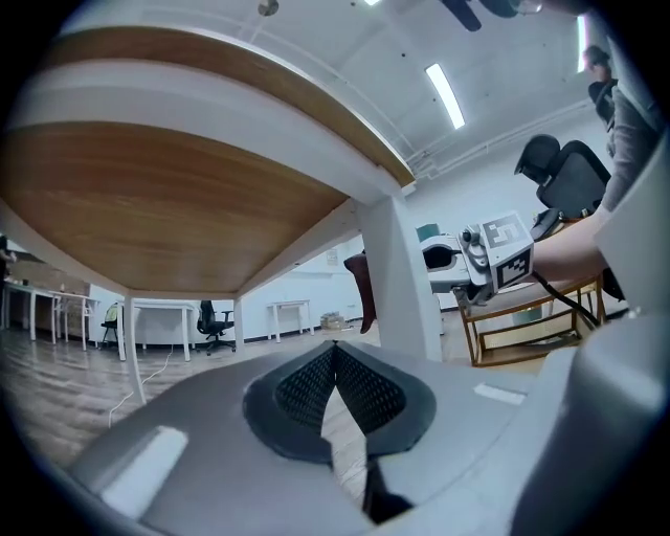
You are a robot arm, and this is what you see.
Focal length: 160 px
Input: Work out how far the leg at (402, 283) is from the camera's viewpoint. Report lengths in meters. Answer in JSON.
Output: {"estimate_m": 0.14}
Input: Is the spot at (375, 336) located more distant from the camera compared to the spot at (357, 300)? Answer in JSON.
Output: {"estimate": false}
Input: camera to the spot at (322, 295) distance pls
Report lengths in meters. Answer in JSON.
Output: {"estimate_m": 4.11}
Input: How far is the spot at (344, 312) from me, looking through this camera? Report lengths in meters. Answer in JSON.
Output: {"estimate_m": 4.41}
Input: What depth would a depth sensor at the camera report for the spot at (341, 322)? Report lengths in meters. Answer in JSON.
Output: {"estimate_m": 3.78}
